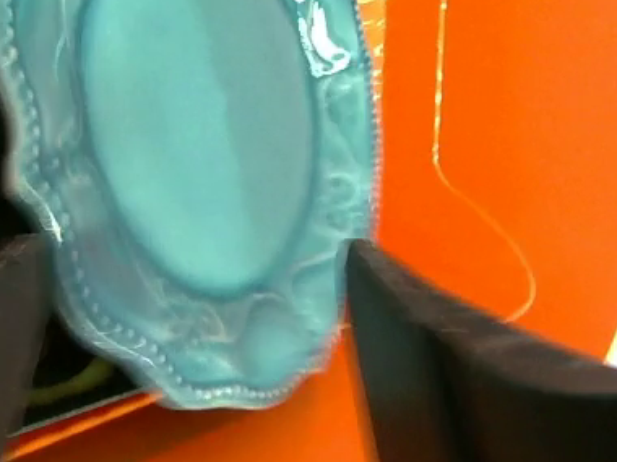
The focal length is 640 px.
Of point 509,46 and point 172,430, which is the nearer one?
point 172,430

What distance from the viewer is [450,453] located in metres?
0.094

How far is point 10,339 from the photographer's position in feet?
0.420

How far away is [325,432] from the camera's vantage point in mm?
246

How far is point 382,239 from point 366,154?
119mm

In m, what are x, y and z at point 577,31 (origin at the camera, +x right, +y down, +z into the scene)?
(0.132, -0.099, 0.329)

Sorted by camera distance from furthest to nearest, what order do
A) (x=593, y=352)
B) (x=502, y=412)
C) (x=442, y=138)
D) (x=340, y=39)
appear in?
(x=442, y=138) → (x=593, y=352) → (x=340, y=39) → (x=502, y=412)

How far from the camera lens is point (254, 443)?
0.761 feet

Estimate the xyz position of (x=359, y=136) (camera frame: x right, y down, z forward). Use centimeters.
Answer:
(2.2, -4.2, 29.0)

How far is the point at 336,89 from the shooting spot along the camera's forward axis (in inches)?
11.27

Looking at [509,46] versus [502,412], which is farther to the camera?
[509,46]

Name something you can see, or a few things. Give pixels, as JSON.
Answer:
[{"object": "teal scalloped plate", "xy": [195, 93]}]

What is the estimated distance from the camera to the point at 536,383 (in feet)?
0.232

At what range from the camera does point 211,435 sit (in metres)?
0.233

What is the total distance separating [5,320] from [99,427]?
11.2 centimetres

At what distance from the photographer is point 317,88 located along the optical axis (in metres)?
0.282

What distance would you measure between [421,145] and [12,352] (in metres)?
0.296

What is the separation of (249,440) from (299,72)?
0.142m
